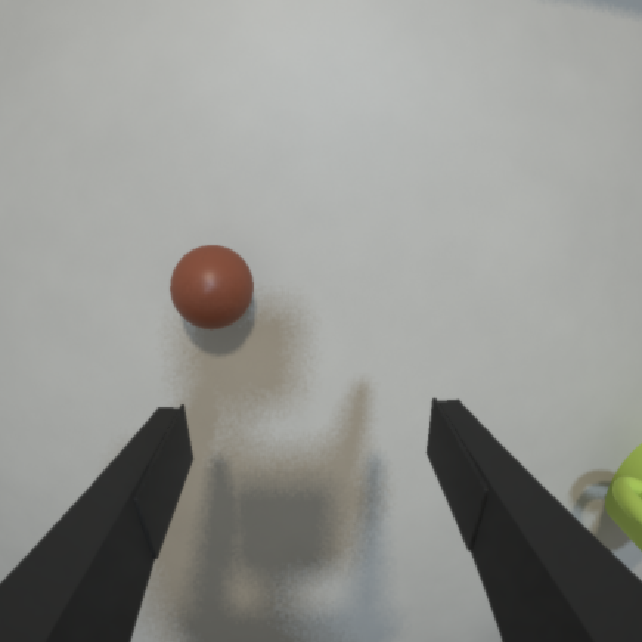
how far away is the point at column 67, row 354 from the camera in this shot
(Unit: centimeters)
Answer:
16.1 centimeters
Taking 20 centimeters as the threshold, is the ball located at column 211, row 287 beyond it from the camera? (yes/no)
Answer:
No
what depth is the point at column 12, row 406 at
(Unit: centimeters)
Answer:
16.5 centimeters
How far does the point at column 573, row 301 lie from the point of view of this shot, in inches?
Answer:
6.7 inches
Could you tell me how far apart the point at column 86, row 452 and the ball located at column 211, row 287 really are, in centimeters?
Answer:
11.4 centimeters
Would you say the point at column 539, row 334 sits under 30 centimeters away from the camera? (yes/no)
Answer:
Yes
